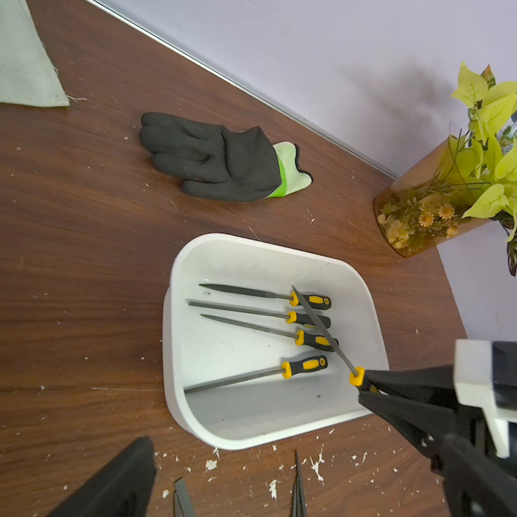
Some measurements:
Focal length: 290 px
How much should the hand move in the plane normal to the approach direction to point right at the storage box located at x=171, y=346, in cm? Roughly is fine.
Left 9 centimeters, down 4 centimeters.
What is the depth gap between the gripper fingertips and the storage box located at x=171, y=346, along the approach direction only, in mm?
About 100 millimeters.
